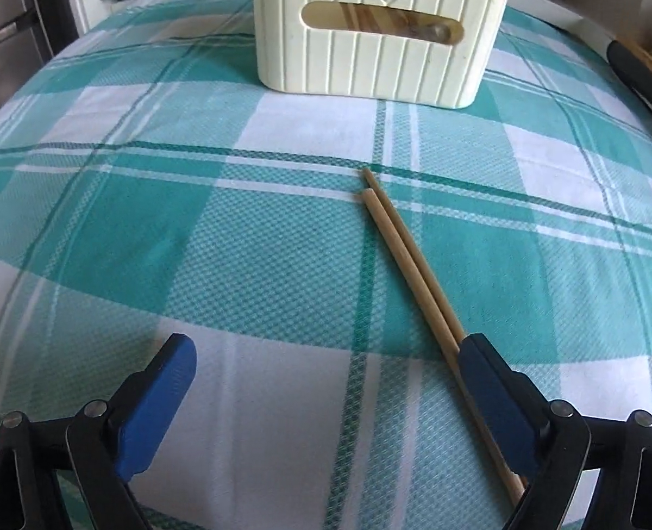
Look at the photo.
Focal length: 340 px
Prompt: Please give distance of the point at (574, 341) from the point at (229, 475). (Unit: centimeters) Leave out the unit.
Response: 15.6

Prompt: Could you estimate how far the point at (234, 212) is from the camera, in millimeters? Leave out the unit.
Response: 151

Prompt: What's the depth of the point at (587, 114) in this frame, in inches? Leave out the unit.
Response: 9.4

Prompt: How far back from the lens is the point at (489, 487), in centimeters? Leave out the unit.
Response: 9.3

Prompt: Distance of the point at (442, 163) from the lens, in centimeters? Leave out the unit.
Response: 17.7

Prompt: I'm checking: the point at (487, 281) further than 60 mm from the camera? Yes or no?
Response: yes

